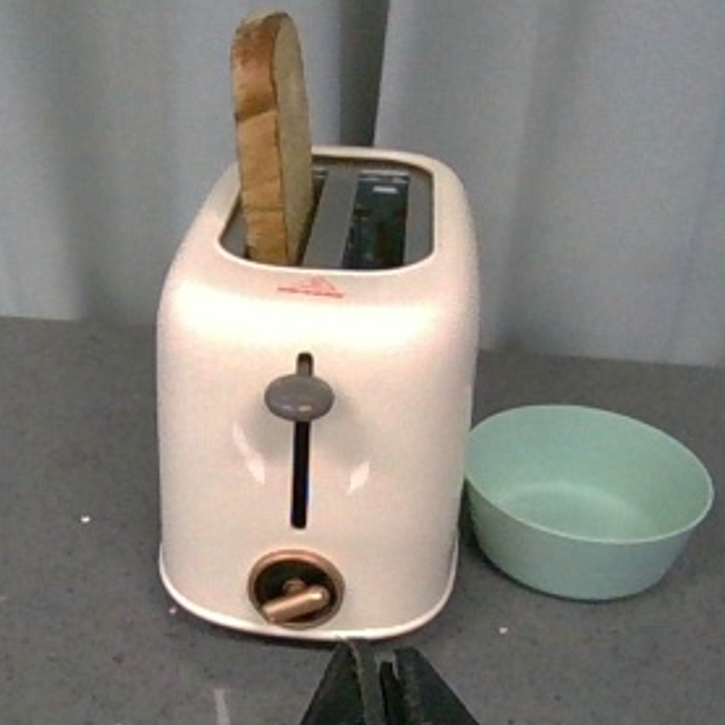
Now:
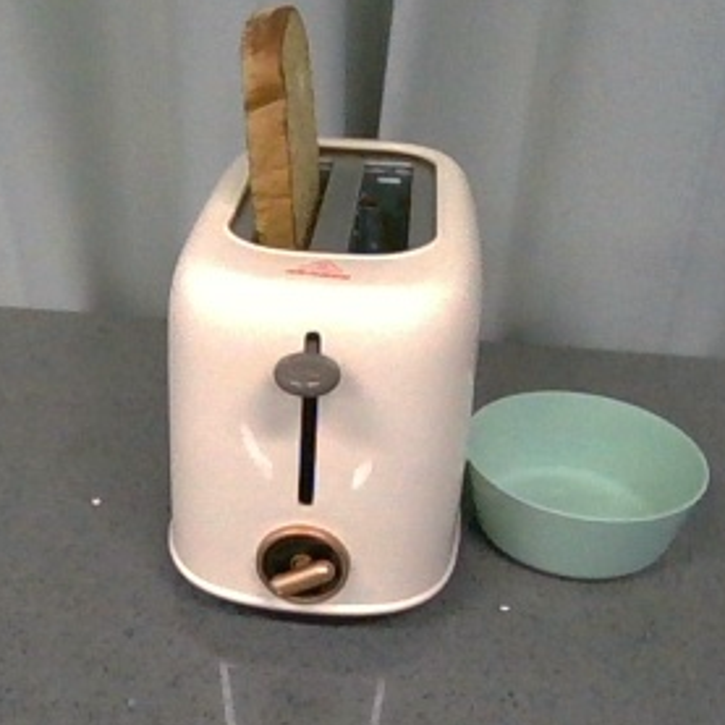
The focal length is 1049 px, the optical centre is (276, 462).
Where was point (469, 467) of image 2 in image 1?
[467, 486]
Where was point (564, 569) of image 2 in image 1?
[564, 590]
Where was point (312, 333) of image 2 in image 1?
[304, 354]
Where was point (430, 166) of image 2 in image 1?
[426, 175]
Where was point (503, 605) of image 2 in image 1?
[502, 628]
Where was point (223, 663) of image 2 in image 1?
[215, 690]
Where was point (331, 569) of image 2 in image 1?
[324, 594]
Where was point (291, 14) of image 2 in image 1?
[283, 21]
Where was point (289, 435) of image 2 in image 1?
[281, 459]
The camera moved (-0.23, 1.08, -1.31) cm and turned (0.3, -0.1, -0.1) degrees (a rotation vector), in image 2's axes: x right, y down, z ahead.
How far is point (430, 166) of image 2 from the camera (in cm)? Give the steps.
In image 1: (426, 175)
Lens distortion: small
With the camera's turn undone = (426, 175) rotated by (-0.3, 0.1, 0.1) degrees = (428, 181)
Parallax in y = 181 - 166 = 15 px
Pixels from centre = 181 - 462 = -281 px
Depth = (focal length * move down - pixels from centre * move ahead) / parallax = (1049 * 1.08 - (-281) * (-1.31)) / 15 = (1132.92 - 368.11) / 15 = 764.81 / 15 = 51.0 cm
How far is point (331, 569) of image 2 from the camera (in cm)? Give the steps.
In image 1: (324, 594)
Lens distortion: small
With the camera's turn undone = (324, 594) rotated by (-0.3, 0.1, 0.1) degrees = (326, 600)
Parallax in y = 600 - 569 = 31 px
Pixels from centre = 600 - 462 = 138 px
Depth = (focal length * move down - pixels from centre * move ahead) / parallax = (1049 * 1.08 - 138 * (-1.31)) / 31 = (1132.92 - (-180.78)) / 31 = 1313.7 / 31 = 42.4 cm
